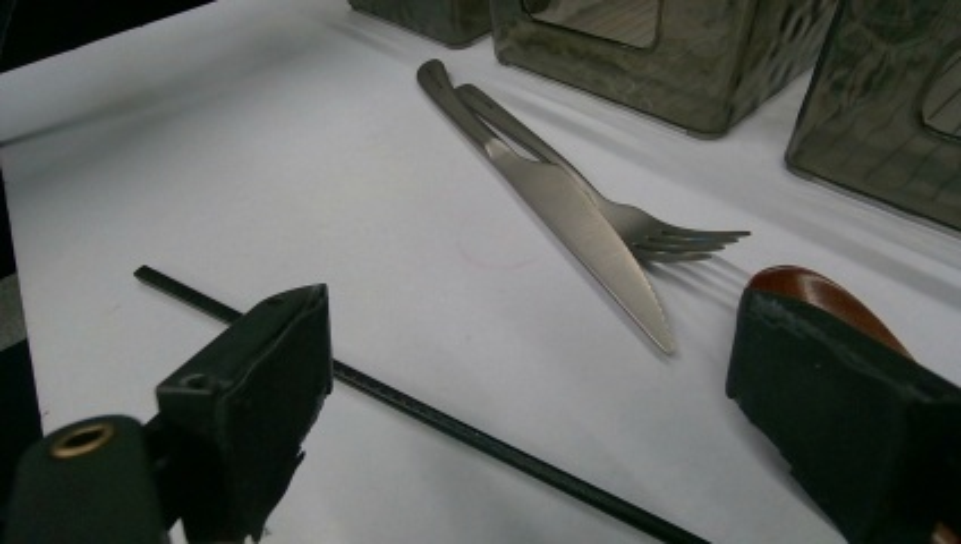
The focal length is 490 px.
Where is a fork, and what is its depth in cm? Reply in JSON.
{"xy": [662, 243], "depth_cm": 17.5}
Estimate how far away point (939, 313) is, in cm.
14.4
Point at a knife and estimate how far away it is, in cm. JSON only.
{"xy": [545, 187], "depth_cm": 20.4}
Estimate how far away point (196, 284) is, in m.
0.206
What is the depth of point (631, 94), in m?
0.234
